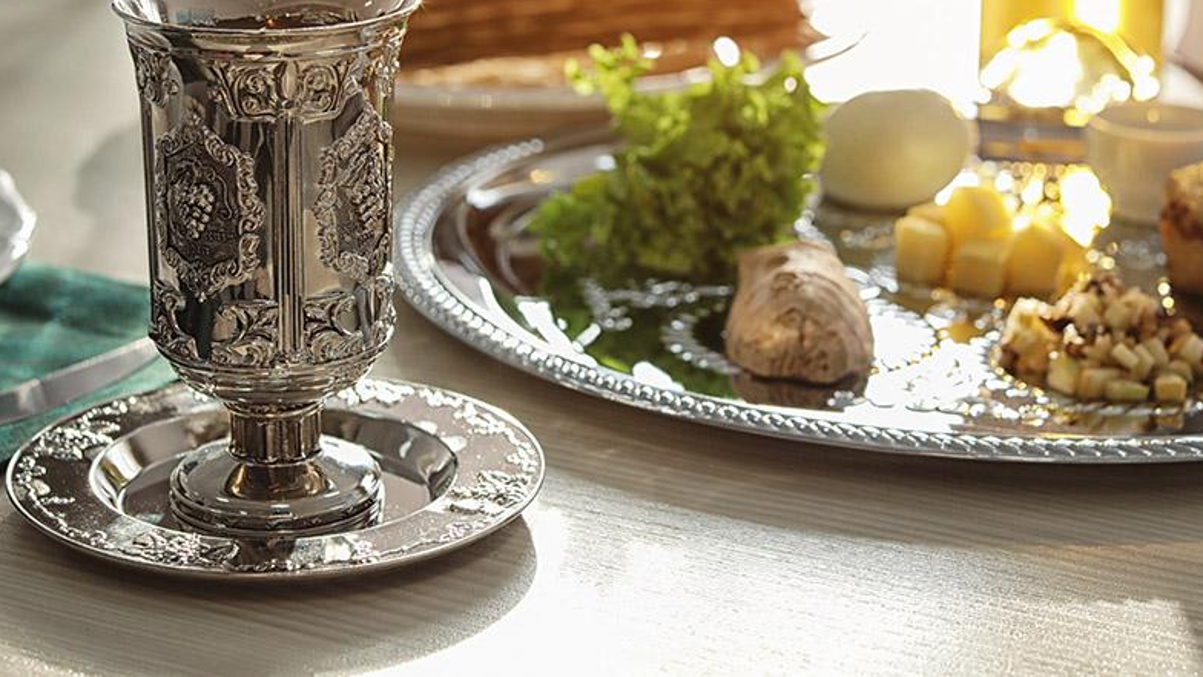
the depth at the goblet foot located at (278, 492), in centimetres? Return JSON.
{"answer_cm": 73.8}
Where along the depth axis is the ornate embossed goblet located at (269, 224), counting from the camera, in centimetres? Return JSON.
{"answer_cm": 72.2}
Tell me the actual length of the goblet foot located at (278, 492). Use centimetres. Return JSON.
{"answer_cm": 5.0}
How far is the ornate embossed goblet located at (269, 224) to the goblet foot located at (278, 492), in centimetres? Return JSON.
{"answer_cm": 6.5}
